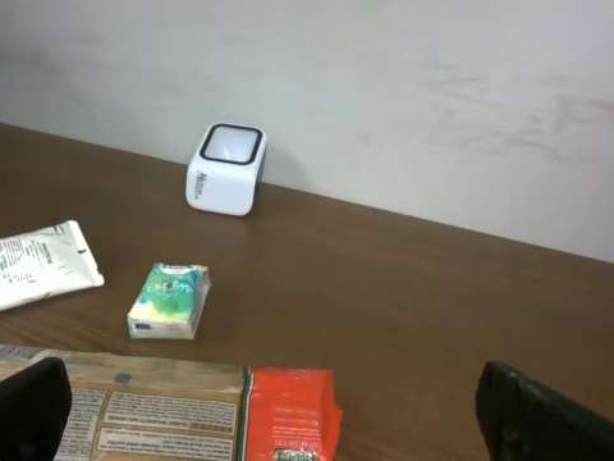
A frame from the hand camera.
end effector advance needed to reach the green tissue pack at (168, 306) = 20.5 centimeters
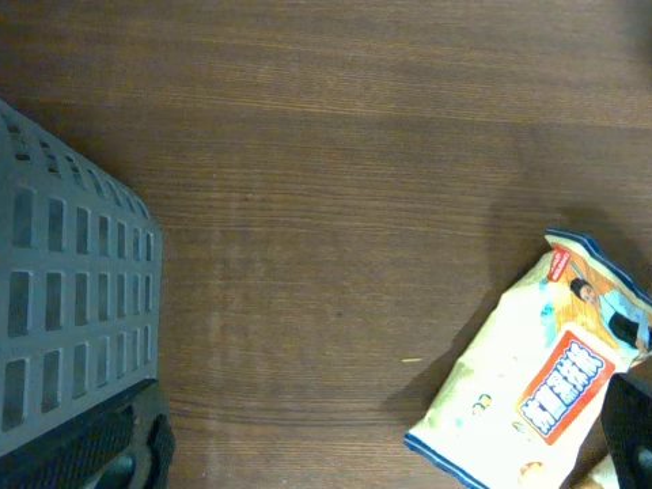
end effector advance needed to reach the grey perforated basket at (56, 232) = 11.3 centimeters
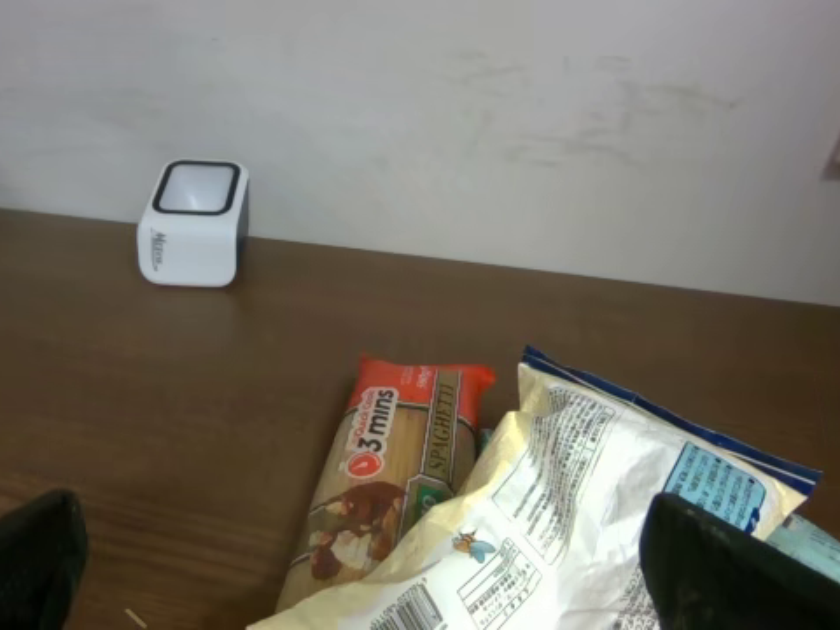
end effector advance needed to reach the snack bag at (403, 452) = 17.2 centimeters
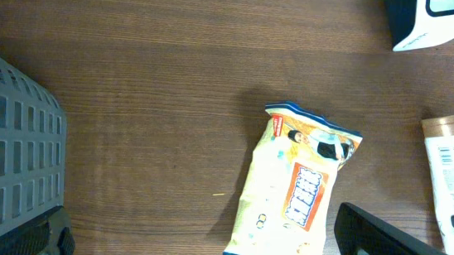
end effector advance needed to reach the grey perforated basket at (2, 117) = 11.3 centimeters
